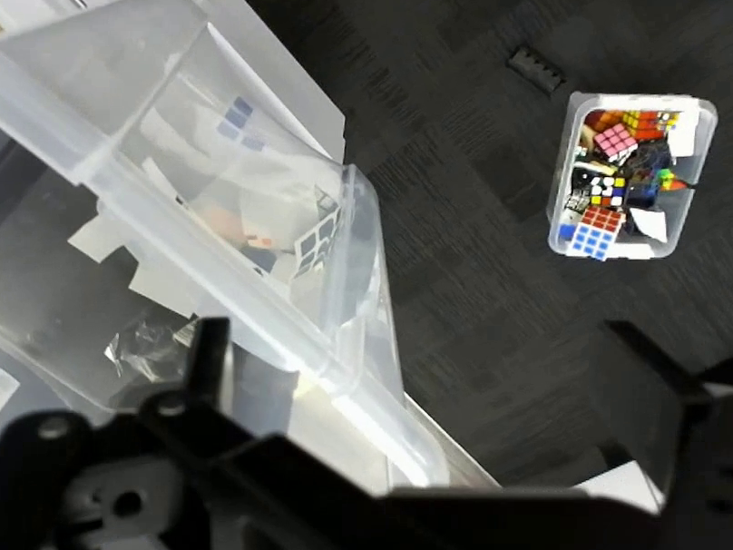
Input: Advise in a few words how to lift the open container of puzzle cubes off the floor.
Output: Keep it level so nothing spills.
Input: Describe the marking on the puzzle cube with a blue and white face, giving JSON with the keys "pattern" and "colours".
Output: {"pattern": "grid of squares", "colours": ["blue", "white"]}
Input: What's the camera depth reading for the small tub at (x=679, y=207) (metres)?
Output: 1.37
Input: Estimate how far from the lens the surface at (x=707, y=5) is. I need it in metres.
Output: 1.33
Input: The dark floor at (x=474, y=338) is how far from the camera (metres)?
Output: 1.73
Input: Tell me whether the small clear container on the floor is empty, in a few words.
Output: No, it holds colourful items.
